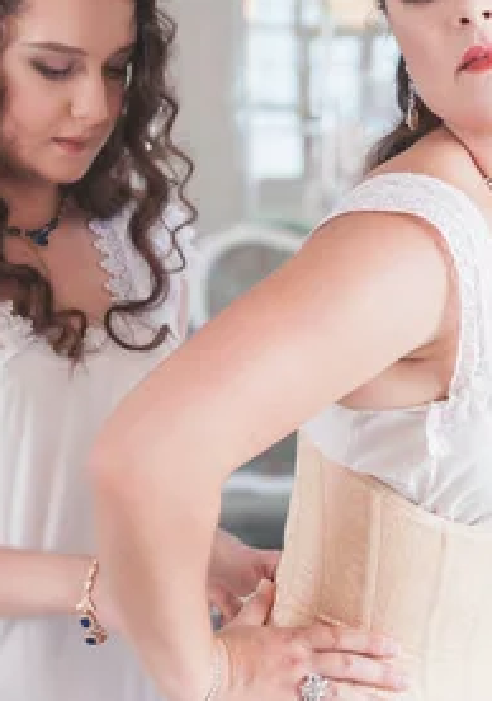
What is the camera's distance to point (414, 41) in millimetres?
1232

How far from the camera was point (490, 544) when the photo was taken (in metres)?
1.25

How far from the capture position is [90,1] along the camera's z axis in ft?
5.15

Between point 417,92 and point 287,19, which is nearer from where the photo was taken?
point 417,92

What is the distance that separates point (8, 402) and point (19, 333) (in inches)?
2.7

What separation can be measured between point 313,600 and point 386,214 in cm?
35

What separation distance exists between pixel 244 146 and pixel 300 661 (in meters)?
5.96

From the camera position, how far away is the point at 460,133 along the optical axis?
127 centimetres

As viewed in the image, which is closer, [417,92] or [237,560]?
[417,92]

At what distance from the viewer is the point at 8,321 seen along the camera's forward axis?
5.21ft

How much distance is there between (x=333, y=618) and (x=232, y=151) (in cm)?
590

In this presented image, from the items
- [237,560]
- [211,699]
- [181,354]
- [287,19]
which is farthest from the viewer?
[287,19]

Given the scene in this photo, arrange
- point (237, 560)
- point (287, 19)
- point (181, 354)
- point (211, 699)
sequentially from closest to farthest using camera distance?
point (181, 354) < point (211, 699) < point (237, 560) < point (287, 19)

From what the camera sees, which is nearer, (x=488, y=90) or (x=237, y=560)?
(x=488, y=90)

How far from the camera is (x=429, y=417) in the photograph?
114 cm

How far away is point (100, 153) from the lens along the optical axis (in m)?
1.74

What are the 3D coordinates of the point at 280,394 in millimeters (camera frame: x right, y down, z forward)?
(22, 28, 1041)

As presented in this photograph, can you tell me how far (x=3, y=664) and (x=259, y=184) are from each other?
18.4ft

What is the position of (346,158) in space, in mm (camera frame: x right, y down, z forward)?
(440, -841, 7112)

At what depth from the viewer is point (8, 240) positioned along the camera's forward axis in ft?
5.45

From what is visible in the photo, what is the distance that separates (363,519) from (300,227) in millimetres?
4320

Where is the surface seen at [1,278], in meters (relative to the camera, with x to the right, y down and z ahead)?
(-0.24, -0.07, 1.59)

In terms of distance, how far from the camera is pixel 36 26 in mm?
1548
